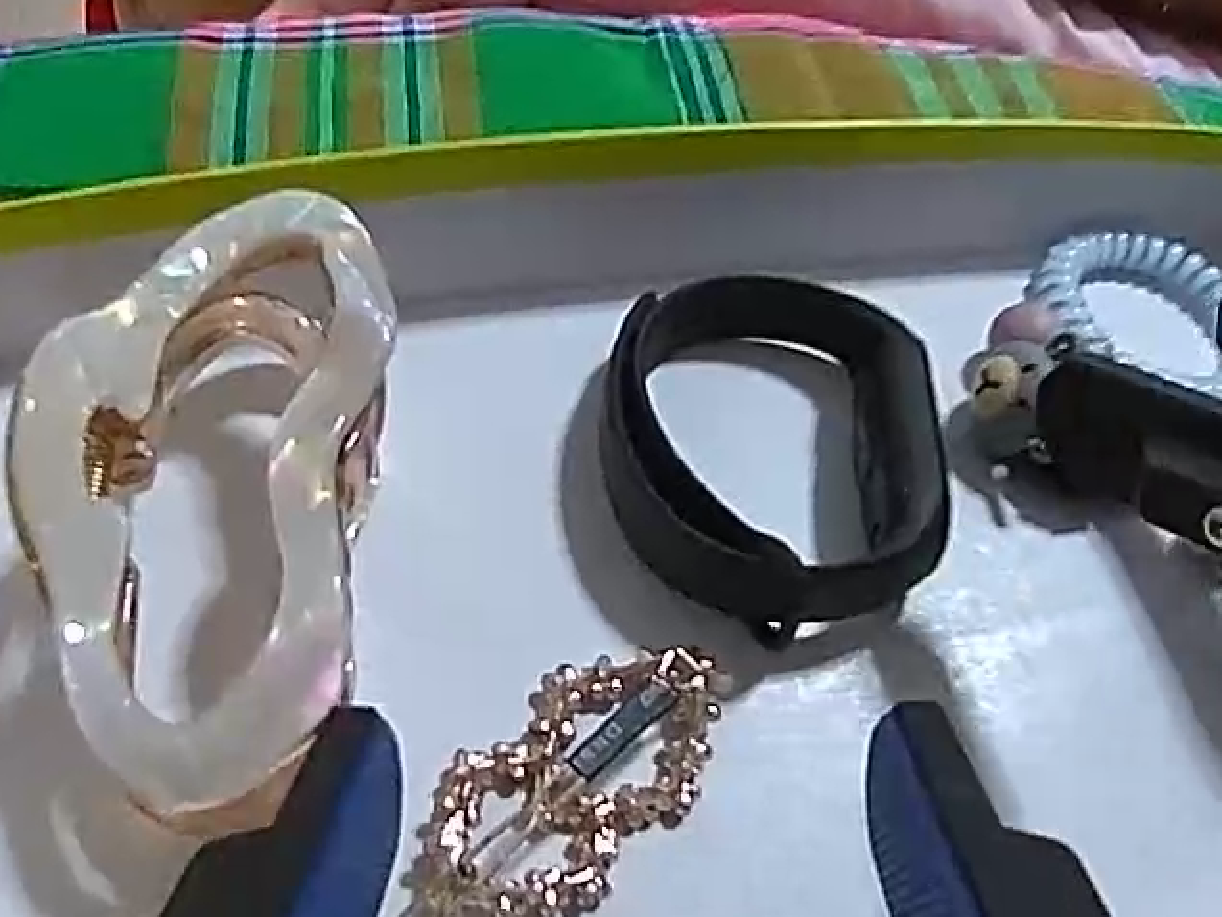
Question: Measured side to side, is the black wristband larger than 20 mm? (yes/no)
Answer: yes

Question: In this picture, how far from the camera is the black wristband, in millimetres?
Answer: approximately 169 mm

